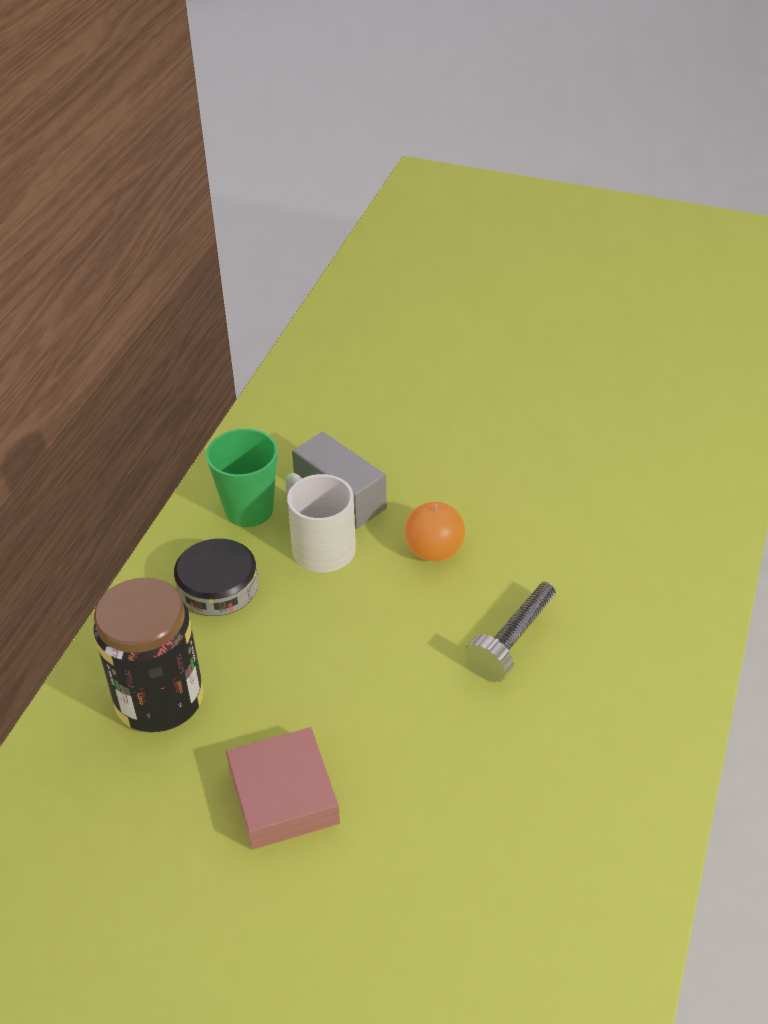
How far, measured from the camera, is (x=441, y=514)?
129.3 cm

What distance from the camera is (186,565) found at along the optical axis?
1.279 meters

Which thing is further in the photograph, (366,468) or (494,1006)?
(366,468)

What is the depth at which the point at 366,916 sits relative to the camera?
1039 millimetres

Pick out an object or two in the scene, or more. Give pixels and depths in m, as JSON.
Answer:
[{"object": "can", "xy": [216, 577], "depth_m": 1.266}, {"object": "mug", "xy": [321, 535], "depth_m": 1.277}]

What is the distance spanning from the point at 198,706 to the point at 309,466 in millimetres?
311

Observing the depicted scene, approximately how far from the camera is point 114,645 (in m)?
1.087

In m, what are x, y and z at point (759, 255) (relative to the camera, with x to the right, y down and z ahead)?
(0.525, -0.359, 1.730)

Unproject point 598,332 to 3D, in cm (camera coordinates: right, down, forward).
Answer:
(27.9, -23.3, 160.9)

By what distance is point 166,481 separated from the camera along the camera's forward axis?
2.234m

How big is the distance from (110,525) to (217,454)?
772 millimetres

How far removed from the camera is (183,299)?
83.87 inches

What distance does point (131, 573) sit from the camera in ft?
4.330

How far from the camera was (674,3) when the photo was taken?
14.188 ft

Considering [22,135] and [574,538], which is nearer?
[574,538]

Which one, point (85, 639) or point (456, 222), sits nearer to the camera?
point (85, 639)

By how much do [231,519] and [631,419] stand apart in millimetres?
495

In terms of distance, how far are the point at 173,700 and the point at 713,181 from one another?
9.211ft
